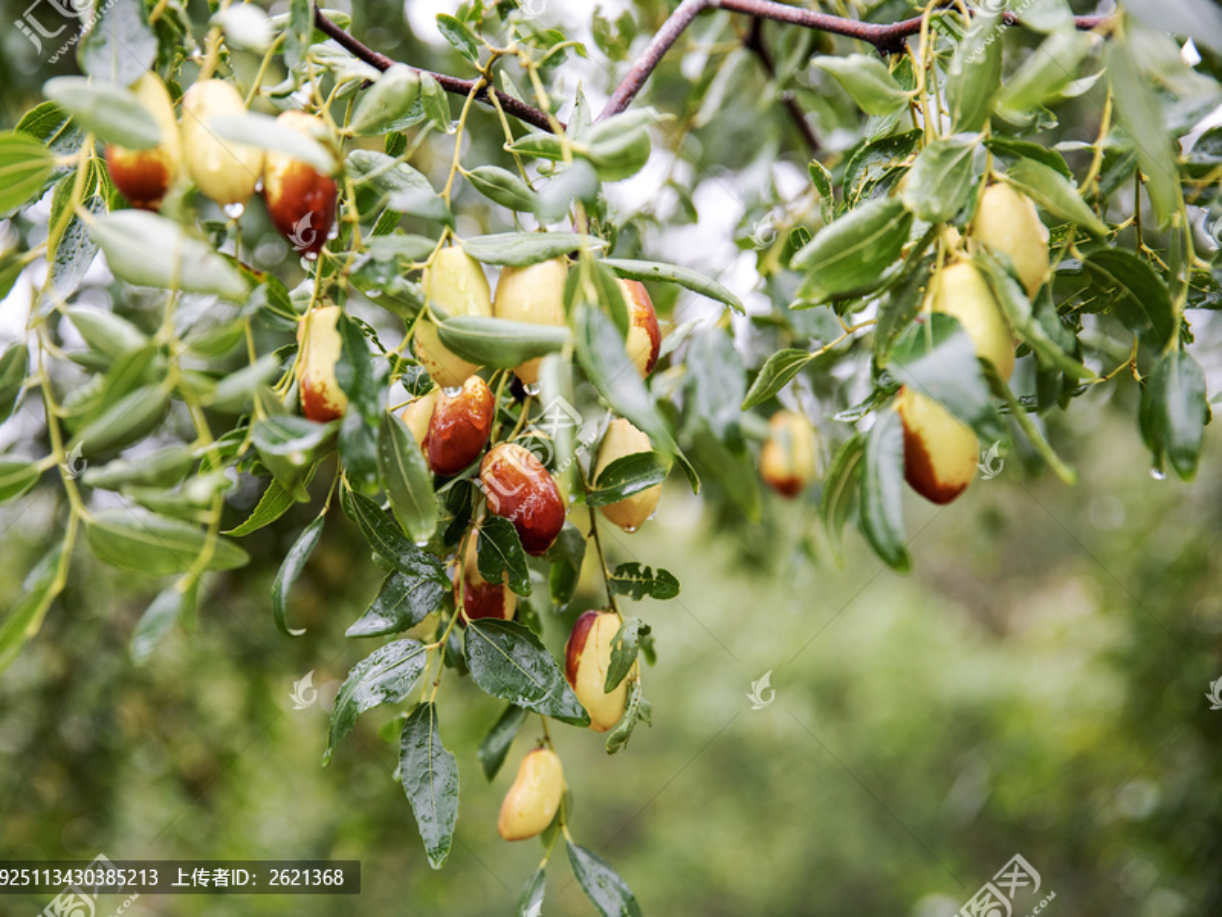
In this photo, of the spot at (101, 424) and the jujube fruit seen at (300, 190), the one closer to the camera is the spot at (101, 424).
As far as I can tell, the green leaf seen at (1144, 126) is 10.5 inches from the camera.
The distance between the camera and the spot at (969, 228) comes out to 12.0 inches.
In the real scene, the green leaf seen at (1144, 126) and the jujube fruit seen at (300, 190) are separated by 8.4 inches, point to point.
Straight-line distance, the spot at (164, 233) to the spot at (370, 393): 2.7 inches.
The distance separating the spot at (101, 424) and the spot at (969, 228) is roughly 9.2 inches.
